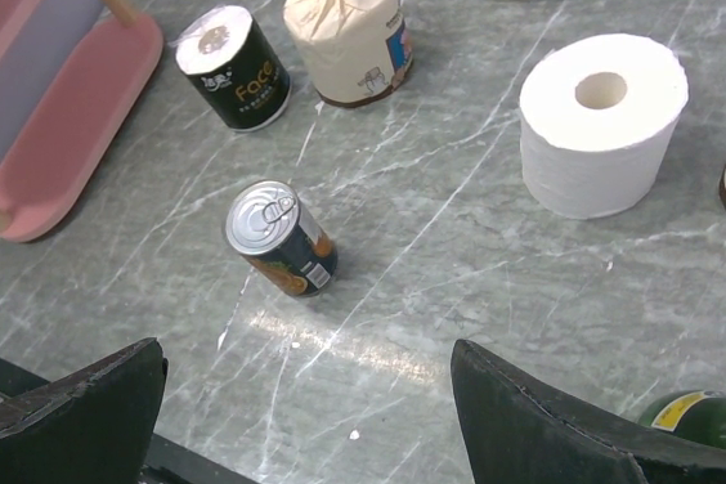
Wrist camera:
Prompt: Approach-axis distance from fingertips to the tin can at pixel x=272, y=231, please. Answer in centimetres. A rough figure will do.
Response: 23 cm.

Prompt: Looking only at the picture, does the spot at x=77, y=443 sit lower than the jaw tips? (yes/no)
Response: Yes.

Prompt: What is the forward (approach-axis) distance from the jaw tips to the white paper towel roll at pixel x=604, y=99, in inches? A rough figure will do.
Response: 11 in.

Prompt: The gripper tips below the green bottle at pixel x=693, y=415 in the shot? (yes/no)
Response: No.

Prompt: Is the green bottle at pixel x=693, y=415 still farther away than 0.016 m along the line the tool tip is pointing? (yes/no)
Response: Yes.

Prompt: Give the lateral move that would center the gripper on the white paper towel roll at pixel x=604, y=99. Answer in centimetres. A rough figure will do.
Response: Right: 22 cm.

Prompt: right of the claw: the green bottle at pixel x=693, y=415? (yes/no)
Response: Yes.

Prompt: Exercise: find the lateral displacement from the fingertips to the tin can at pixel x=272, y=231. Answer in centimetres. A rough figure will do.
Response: Left: 4 cm.

